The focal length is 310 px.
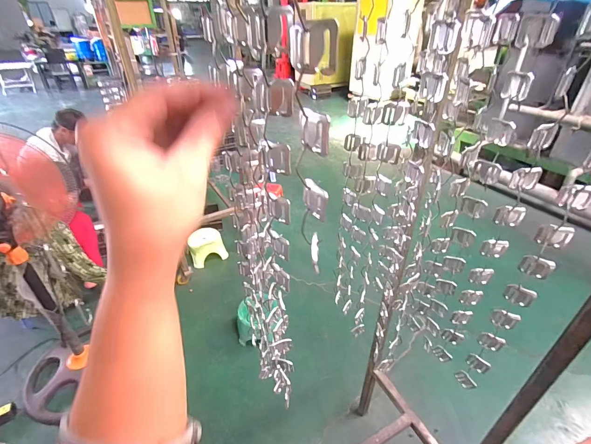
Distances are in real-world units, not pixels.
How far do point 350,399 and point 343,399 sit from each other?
2.9 cm

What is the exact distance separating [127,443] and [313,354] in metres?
1.392

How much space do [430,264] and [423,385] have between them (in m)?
1.029

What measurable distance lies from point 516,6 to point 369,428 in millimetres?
1386

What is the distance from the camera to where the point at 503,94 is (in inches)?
15.40

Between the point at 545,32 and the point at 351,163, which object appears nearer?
the point at 545,32

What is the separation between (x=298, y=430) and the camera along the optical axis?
127.1 centimetres

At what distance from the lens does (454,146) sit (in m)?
0.465

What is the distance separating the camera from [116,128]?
0.154 meters

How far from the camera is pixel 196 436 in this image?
0.234 m

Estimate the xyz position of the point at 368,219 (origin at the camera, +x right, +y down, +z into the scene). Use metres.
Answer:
(0.129, -0.005, 0.544)

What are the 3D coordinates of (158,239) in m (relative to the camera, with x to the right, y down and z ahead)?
(-0.075, 0.010, 0.168)

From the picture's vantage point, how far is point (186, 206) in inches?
6.79

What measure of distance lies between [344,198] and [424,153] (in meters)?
0.157

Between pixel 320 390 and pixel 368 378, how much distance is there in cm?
30.2

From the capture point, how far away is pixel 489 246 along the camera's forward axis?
1.513ft

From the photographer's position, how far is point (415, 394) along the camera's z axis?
133.6cm

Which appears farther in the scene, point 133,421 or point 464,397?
point 464,397

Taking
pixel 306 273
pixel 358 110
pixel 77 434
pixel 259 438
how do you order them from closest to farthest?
1. pixel 77 434
2. pixel 358 110
3. pixel 259 438
4. pixel 306 273

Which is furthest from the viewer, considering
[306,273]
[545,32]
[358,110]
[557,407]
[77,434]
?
[306,273]

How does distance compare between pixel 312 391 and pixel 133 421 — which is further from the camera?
pixel 312 391

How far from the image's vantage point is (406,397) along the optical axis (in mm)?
1348

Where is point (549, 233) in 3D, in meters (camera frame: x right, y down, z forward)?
(0.314, 0.014, 0.382)
